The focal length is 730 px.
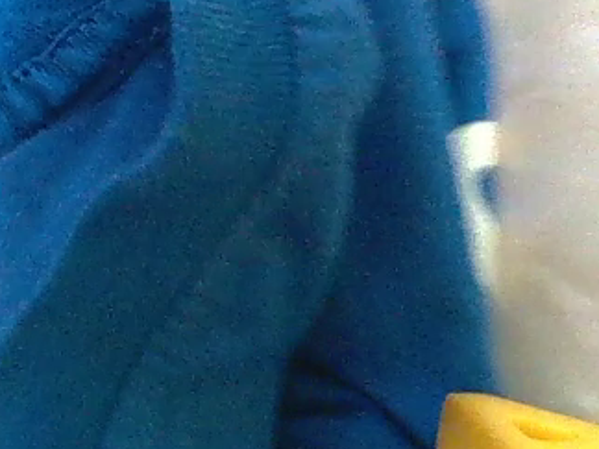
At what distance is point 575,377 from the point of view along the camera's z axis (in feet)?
0.37

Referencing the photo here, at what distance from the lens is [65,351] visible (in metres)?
0.08

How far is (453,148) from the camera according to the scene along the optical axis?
11.4 cm

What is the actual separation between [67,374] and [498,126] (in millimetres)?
76

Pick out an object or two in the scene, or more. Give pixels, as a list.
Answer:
- t-shirt [158, 224]

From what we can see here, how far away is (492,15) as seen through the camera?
12.0 centimetres

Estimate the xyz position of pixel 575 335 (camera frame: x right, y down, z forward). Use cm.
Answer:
(3.9, 1.6, 11.3)

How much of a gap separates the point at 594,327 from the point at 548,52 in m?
0.04

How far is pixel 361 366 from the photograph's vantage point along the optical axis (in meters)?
0.11

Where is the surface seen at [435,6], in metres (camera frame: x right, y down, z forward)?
(0.022, -0.036, 0.120)

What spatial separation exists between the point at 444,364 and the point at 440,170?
2.8 cm

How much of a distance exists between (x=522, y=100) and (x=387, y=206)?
0.089 ft

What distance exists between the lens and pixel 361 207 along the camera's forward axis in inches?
4.50

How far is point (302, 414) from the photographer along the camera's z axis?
0.11 m

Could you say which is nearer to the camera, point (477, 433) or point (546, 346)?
point (477, 433)

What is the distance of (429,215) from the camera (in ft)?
0.37
